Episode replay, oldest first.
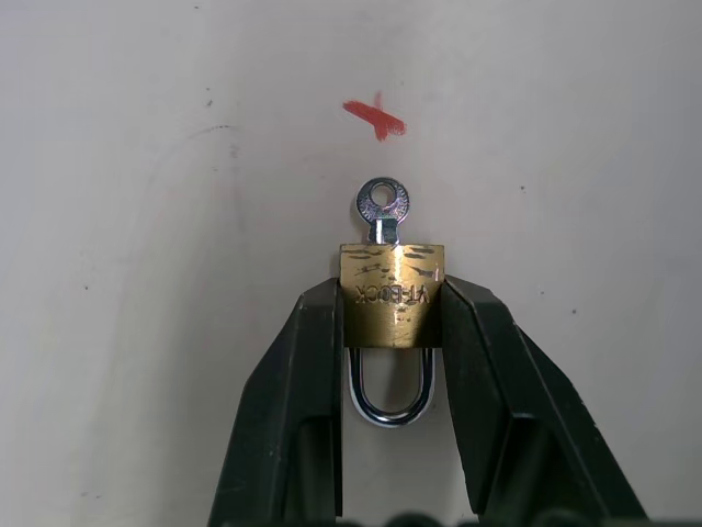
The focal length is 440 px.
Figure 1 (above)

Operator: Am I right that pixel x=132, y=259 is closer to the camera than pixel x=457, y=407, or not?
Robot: No
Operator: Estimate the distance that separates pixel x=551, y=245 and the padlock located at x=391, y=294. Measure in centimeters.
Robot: 4.5 cm
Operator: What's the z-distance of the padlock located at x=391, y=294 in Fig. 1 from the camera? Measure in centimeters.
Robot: 9.2 cm
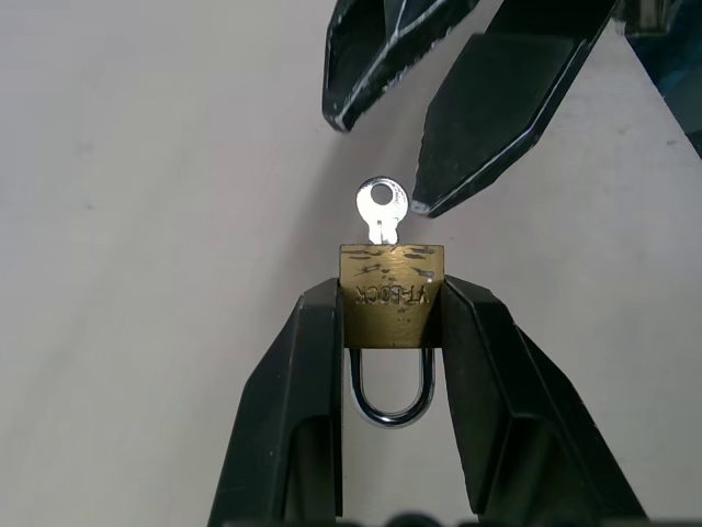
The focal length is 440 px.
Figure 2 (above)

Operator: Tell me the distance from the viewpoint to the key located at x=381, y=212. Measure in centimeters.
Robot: 10.2 cm
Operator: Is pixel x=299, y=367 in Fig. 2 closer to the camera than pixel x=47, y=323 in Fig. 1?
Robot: Yes
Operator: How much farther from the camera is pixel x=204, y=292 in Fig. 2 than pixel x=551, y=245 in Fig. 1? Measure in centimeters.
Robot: 6.7 cm
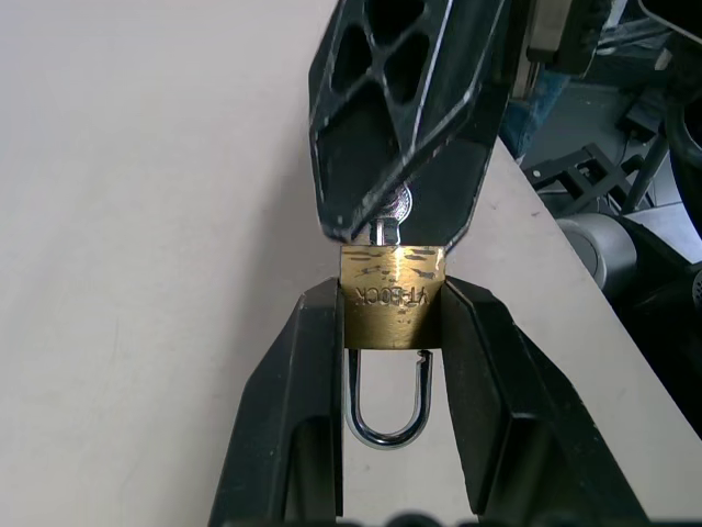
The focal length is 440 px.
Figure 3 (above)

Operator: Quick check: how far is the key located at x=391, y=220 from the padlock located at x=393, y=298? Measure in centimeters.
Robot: 1.8 cm
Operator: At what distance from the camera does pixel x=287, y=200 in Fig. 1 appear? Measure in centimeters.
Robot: 10.9 cm
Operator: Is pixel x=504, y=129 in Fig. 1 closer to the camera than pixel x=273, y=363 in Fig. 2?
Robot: No
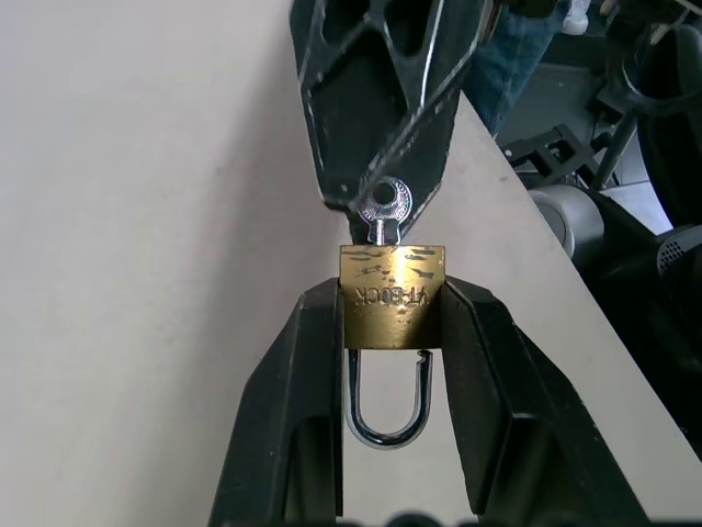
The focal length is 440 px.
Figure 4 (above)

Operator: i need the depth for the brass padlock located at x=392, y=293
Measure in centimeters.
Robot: 9.3 cm
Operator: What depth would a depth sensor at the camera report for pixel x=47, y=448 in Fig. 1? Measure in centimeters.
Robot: 10.1 cm
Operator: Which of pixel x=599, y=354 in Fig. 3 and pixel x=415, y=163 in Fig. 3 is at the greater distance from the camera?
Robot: Pixel x=599, y=354 in Fig. 3
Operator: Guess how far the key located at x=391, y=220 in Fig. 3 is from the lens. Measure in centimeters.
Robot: 9.7 cm
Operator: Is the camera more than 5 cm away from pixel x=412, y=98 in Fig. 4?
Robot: Yes
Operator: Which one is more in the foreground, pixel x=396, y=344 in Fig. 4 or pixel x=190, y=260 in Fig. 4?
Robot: Pixel x=396, y=344 in Fig. 4
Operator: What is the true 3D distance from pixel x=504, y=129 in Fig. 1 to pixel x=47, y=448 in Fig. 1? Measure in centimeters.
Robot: 13.6 cm
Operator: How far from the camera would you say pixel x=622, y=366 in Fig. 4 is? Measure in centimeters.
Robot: 19.9 cm
